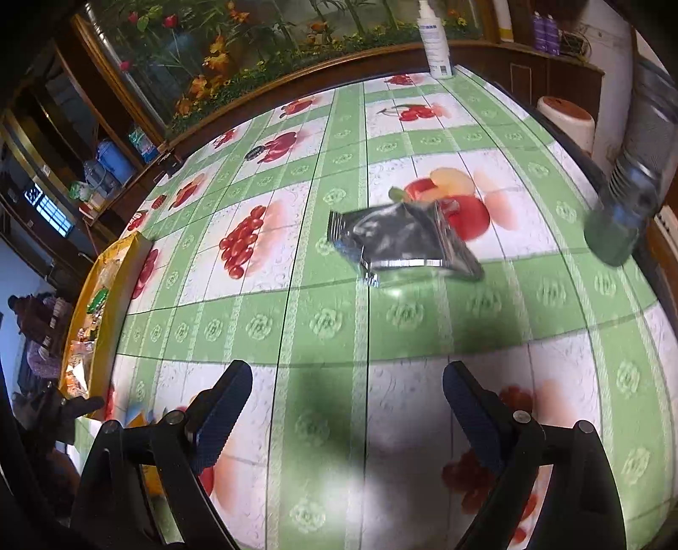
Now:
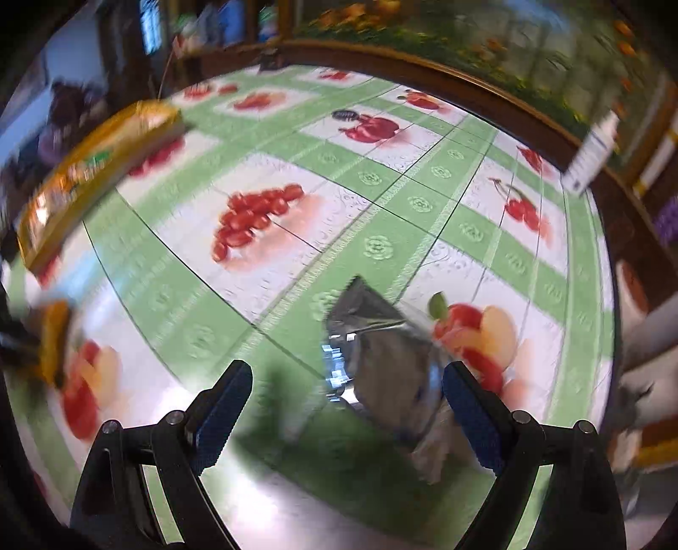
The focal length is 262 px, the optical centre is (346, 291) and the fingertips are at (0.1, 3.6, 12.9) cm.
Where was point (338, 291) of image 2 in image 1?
[327, 231]
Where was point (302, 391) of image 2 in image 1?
[350, 297]
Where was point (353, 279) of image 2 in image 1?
[330, 216]
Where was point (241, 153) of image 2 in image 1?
[204, 222]
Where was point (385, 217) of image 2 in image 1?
[326, 179]
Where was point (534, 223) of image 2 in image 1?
[428, 113]
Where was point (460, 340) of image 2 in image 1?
[427, 199]
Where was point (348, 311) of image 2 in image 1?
[342, 227]
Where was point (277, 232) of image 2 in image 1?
[265, 235]
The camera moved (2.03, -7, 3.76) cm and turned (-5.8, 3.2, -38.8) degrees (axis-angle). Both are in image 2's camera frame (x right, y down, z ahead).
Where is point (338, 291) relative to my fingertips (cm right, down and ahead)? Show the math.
Match in image 1: (327, 231)
Lens distortion: small
Without the rotation = (327, 231) rotated by (5.8, -3.2, 38.8) degrees = (365, 201)
Shift in y = 201 - 291 = -90 px
Pixels from centre = 201 - 291 = -90 px
Depth = (focal length * move down - pixels from centre * move ahead) / shift = (262 * (-7) - (-90) * 3.76) / (-90) = (-1834 - (-338.4)) / (-90) = -1495.6 / (-90) = 16.6 cm
Right of the camera = (x - centre x) * depth / focal length = (338 - 346) * 16.6 / 262 = -0.5 cm
Down from the camera = (y - centre y) * depth / focal length = (291 - 291) * 16.6 / 262 = 0.0 cm
Offset = (right, down, depth) - fingertips = (-0.5, 0.0, 16.6) - (0.1, 3.6, 12.9) = (-0.6, -3.6, 3.7) cm
If I closed now, would that point be between the fingertips? no
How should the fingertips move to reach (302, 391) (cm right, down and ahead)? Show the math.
Match in image 1: (350, 297)
Lens distortion: small
Without the rotation = (350, 297) rotated by (5.8, -3.2, 38.8) degrees = (340, 269)
Shift in y = 269 - 391 = -122 px
Pixels from centre = 269 - 291 = -22 px
Depth = (focal length * move down - pixels from centre * move ahead) / shift = (262 * (-7) - (-22) * 3.76) / (-122) = (-1834 - (-82.72)) / (-122) = -1751.28 / (-122) = 14.4 cm
Right of the camera: about -2.5 cm
Down from the camera: about 5.8 cm
Offset = (right, down, depth) - fingertips = (-2.5, 5.8, 14.4) - (0.1, 3.6, 12.9) = (-2.6, 2.2, 1.5) cm
If I closed now, would that point be between the fingertips? no
